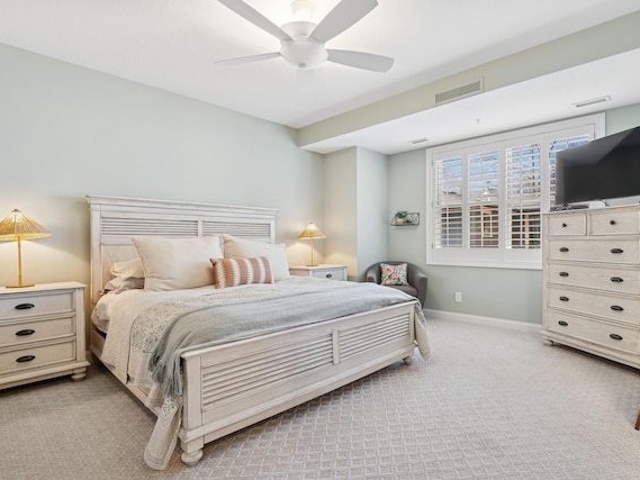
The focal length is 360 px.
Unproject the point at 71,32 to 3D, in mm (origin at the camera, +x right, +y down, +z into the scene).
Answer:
(-1896, -1592, 2816)

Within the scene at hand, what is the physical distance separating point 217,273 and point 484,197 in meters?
3.37

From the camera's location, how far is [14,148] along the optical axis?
3.03 m

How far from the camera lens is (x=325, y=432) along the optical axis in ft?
6.68

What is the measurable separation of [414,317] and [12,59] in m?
3.99

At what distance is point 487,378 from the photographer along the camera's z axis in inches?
108

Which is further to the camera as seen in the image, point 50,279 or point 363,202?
point 363,202

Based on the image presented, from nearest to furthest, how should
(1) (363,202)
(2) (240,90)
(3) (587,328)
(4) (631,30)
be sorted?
1. (4) (631,30)
2. (3) (587,328)
3. (2) (240,90)
4. (1) (363,202)

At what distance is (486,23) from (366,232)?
2.94 metres

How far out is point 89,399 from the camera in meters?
2.55

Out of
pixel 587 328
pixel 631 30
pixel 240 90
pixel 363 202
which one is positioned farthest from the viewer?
pixel 363 202

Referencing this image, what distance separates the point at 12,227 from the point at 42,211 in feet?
1.44

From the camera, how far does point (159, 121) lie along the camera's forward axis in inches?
149

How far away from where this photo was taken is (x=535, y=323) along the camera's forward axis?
401cm

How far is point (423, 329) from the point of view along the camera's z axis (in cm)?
309

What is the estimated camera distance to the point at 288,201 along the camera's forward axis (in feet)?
16.2

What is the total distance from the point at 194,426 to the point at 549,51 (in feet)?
11.7

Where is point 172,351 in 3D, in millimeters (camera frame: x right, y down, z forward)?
(-738, 560, 1829)

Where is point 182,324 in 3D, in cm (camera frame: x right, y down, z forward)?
(-74, 45, 196)

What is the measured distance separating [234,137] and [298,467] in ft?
12.0

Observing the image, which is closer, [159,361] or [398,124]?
[159,361]

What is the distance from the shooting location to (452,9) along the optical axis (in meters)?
2.42

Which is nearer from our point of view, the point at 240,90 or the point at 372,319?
the point at 372,319
